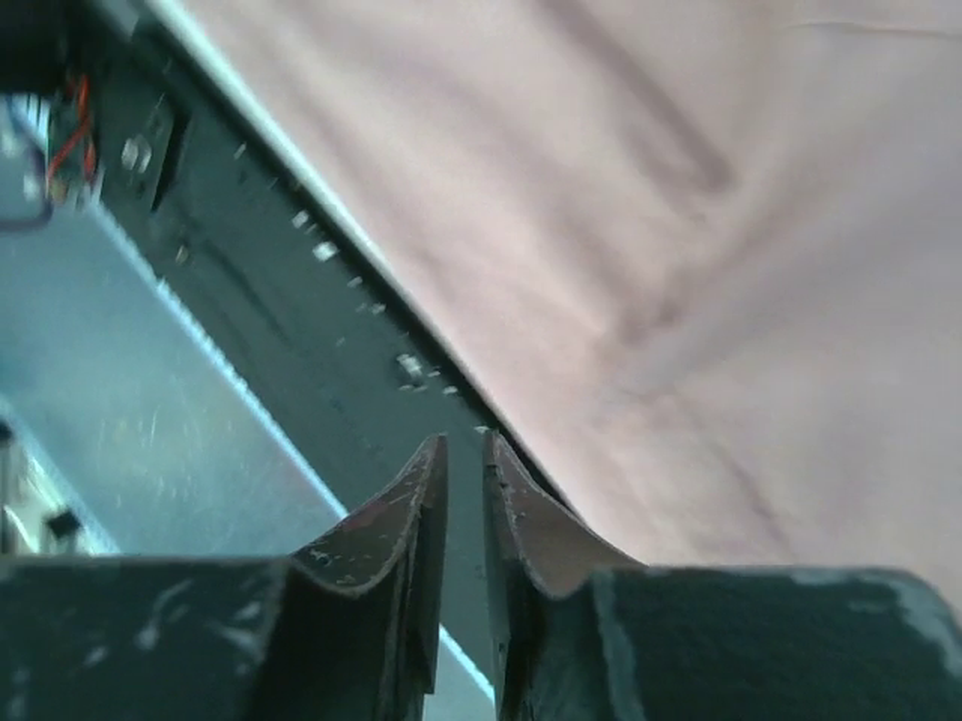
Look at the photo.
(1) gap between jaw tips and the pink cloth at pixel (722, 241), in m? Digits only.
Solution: 0.094
